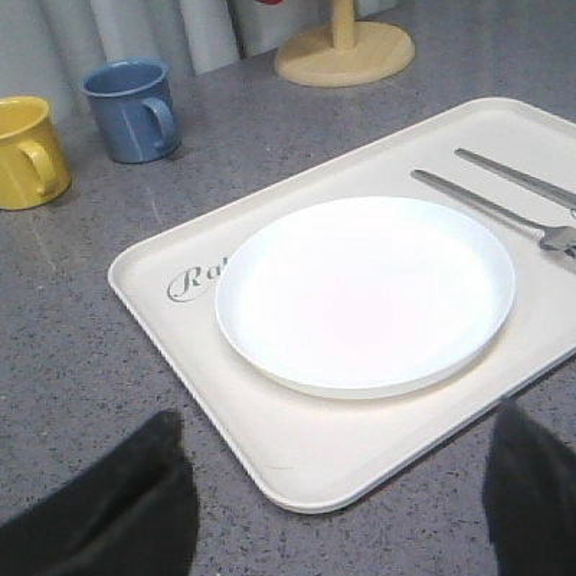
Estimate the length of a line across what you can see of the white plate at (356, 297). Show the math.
Real span ≈ 18.0 cm
Edge pixels: (216, 312), (512, 283)
Apparent span = √((512 - 216)² + (312 - 283)²) = 297 px
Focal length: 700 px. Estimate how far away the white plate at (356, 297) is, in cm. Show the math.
Depth = focal length × real span / apparent span = 700 × 18.0 / 297 = 42.4 cm
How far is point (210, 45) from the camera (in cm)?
77.4
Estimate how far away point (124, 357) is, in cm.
43.5
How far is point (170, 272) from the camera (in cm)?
49.5
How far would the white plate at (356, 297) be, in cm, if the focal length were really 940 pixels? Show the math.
Depth = focal length × real span / apparent span = 940 × 18.0 / 297 = 57.0 cm
